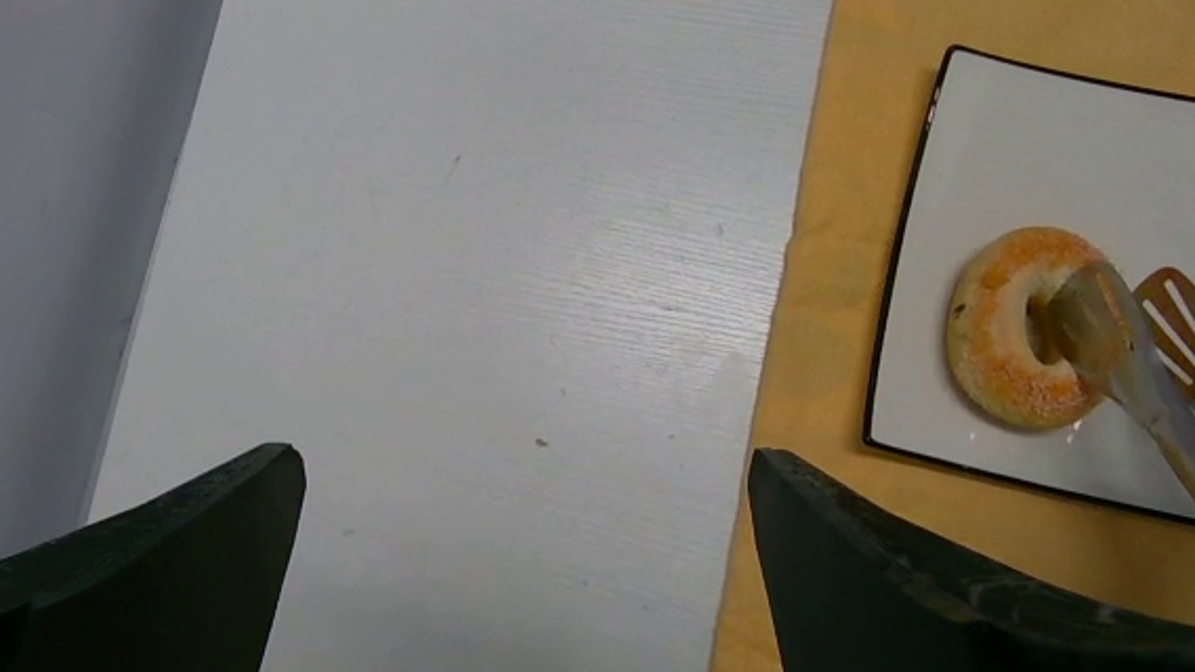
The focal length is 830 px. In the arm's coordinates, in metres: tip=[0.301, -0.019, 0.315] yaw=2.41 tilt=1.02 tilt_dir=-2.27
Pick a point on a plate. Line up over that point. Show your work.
Plate: pixel (1128, 166)
Where the gripper would land: (579, 479)
Offset right in the image: about 0.289 m
Offset up in the image: about 0.160 m
Image right, in the arm's axes = (cos(yaw), sin(yaw)) = (cos(2.41), sin(2.41)) = (-0.744, 0.668)
Image up, in the arm's axes = (-sin(yaw), cos(yaw)) = (-0.668, -0.744)
Move = offset right * image right + offset up * image up = 0.289 * (-0.744, 0.668) + 0.160 * (-0.668, -0.744) = (-0.322, 0.074) m
Goal = tip + move = (0.301, -0.019) + (-0.322, 0.074) = (-0.021, 0.055) m
Distance to move = sqrt((-0.322)^2 + 0.074^2) = 0.330 m
Already lined up (within 0.02 m)? 0.330 >= 0.02, so no
